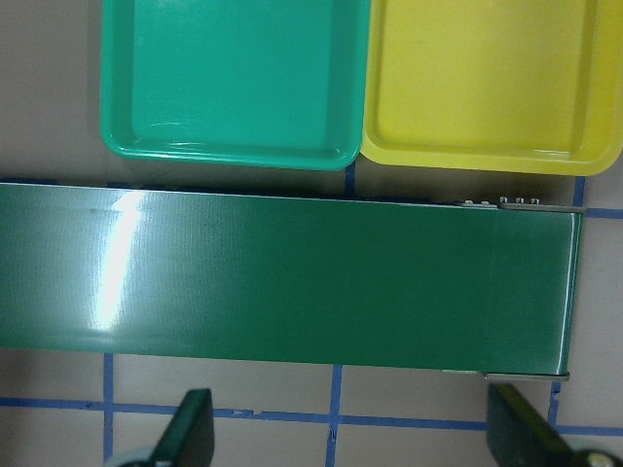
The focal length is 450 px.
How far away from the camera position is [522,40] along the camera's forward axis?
44.8cm

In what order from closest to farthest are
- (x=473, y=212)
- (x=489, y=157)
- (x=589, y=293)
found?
(x=473, y=212)
(x=489, y=157)
(x=589, y=293)

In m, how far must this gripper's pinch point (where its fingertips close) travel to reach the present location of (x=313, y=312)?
0.25

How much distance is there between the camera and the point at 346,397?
488 millimetres

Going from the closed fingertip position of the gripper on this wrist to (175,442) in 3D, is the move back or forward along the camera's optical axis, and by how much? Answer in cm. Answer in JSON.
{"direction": "back", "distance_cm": 4.7}

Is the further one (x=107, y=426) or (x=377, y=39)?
(x=107, y=426)

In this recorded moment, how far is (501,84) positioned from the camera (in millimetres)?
453

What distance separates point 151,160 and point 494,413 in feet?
1.27

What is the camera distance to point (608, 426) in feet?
1.62

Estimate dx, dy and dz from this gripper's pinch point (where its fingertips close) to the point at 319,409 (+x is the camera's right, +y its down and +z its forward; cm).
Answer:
(-0.5, 13.2, 33.0)

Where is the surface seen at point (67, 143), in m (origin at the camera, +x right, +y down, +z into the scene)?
(-0.251, -0.092, 0.461)

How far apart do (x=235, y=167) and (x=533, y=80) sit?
0.31 metres

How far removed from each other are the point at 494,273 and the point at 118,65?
15.94 inches

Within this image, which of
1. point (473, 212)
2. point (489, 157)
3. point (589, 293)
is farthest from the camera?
point (589, 293)

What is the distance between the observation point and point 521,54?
450mm

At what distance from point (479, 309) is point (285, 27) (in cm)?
32.7

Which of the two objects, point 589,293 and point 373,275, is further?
point 589,293

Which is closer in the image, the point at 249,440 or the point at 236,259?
the point at 236,259

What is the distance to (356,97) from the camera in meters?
0.43

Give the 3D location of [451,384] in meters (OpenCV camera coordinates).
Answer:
(0.148, 0.163, 0.487)

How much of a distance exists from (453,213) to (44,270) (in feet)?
1.22

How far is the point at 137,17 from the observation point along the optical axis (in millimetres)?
445

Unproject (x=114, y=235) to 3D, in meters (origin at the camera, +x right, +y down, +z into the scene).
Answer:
(-0.179, 0.002, 0.407)

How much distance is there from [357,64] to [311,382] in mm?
328

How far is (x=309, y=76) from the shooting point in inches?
17.67

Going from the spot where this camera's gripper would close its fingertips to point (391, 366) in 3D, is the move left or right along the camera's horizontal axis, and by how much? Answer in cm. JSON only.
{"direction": "right", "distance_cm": 6.0}

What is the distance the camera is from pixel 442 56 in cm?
45.0
